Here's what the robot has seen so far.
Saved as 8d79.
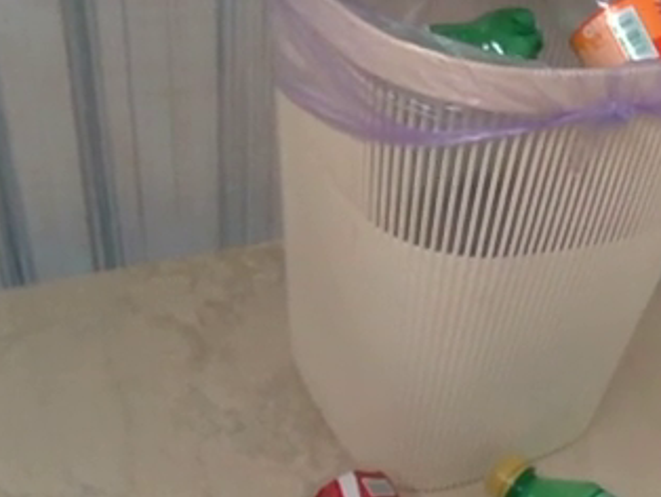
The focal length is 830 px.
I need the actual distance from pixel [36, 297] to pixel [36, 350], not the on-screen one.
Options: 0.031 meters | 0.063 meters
0.063 meters
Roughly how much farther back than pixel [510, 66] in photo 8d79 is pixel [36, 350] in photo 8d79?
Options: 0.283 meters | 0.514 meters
0.283 meters
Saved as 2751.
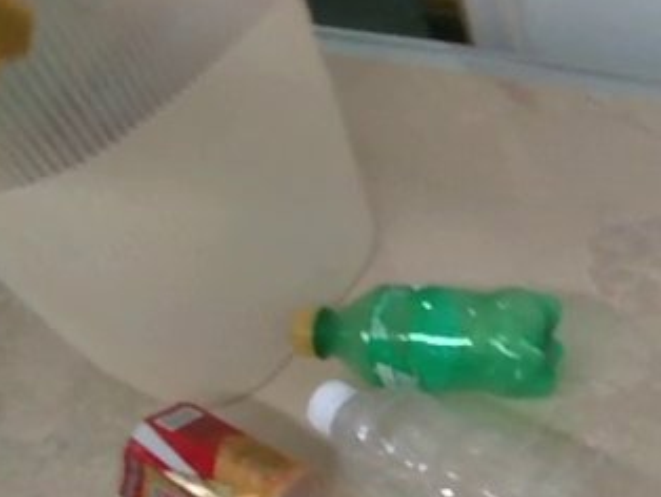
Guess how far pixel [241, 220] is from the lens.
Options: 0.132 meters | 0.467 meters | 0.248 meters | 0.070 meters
0.467 meters
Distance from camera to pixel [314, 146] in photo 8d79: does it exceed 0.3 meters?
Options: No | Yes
Yes
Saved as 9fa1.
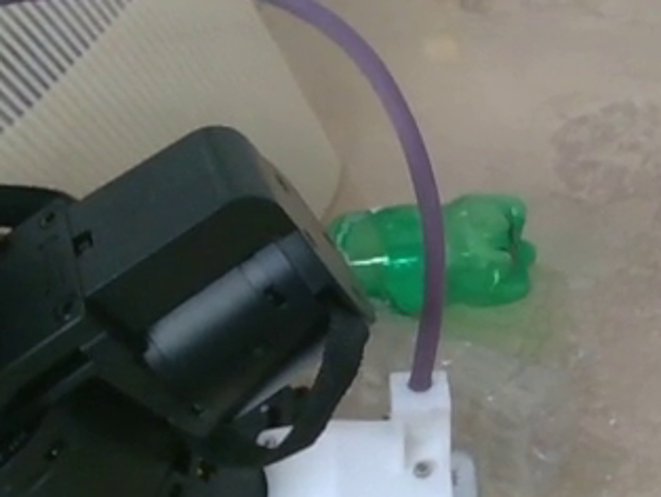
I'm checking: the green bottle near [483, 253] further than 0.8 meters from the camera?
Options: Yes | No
No
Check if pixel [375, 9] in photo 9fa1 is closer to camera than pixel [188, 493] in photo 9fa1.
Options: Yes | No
No
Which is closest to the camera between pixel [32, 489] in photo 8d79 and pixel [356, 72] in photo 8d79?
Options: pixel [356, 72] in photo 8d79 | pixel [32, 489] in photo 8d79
pixel [356, 72] in photo 8d79
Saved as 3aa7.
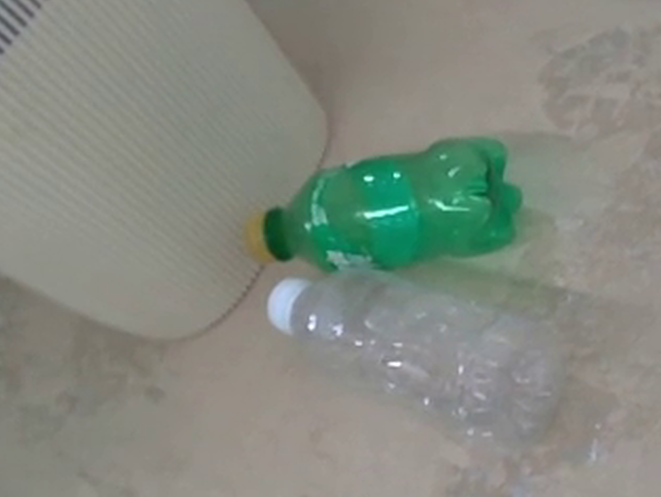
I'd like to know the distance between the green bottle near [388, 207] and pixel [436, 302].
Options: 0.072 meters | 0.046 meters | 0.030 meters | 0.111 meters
0.072 meters
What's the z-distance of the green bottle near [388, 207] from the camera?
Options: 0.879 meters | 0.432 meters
0.432 meters
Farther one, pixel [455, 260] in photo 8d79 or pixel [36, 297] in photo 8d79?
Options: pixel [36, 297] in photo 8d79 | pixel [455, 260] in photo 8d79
pixel [36, 297] in photo 8d79
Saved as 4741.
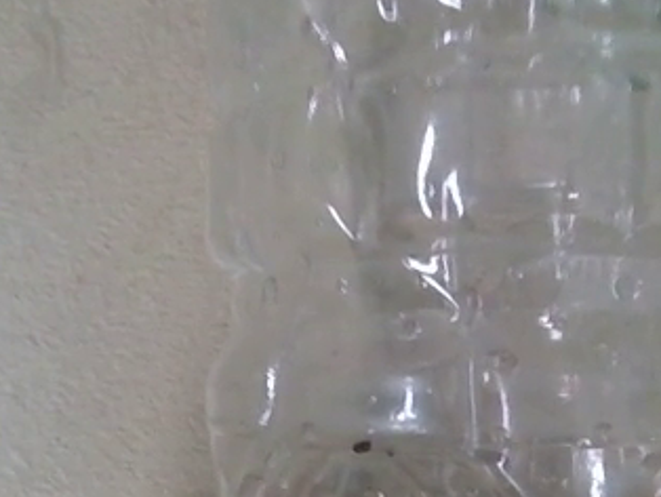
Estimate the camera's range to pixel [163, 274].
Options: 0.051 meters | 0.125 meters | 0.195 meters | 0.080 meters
0.125 meters
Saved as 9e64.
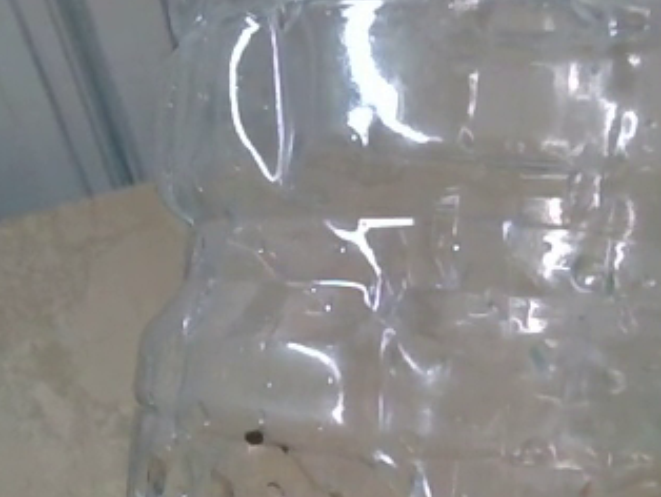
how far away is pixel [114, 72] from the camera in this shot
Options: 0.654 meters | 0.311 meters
0.654 meters
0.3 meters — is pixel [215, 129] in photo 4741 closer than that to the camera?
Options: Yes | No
Yes
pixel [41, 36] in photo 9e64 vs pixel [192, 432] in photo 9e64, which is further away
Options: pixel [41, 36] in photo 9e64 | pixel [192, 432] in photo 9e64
pixel [41, 36] in photo 9e64
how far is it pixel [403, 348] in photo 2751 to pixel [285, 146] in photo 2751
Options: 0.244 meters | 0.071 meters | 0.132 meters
0.132 meters
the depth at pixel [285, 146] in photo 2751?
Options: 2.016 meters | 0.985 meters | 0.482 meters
0.482 meters
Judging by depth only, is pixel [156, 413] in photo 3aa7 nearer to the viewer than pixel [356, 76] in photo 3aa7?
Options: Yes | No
Yes
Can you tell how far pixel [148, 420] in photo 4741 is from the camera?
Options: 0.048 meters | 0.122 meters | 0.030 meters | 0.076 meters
0.122 meters
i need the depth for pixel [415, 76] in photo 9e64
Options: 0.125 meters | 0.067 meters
0.067 meters
